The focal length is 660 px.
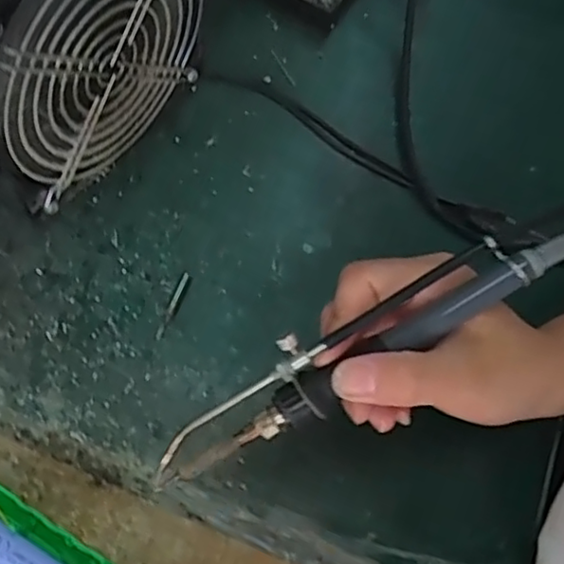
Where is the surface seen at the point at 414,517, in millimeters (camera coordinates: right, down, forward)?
(64, 118, 337)

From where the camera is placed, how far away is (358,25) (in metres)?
0.444

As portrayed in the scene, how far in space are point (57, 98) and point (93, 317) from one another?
0.118m

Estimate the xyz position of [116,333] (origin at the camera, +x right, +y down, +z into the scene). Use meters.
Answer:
(-0.092, 0.028, 0.349)

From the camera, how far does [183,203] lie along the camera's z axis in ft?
1.253

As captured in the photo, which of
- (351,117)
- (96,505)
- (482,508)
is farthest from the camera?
(351,117)

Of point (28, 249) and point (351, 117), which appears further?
point (351, 117)

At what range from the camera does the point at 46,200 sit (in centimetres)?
35.1

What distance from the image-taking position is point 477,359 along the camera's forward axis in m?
0.281

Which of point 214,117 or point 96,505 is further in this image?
point 214,117

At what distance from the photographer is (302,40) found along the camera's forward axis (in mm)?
431

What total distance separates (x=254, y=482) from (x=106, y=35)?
0.229 metres

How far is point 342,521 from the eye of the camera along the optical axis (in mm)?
330

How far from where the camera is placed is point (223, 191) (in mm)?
389

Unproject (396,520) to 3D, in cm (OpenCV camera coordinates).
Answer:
(5.5, 12.0, 33.5)

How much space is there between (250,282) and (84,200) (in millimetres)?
108

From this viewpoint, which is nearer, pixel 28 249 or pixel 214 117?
pixel 28 249

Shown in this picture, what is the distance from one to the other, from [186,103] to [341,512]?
9.93 inches

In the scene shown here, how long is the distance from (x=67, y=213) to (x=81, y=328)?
2.72 inches

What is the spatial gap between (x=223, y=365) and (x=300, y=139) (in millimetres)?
149

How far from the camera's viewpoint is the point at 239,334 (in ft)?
1.182

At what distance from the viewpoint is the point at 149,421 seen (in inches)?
13.19

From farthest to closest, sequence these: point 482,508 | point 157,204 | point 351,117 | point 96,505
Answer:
point 351,117, point 157,204, point 482,508, point 96,505
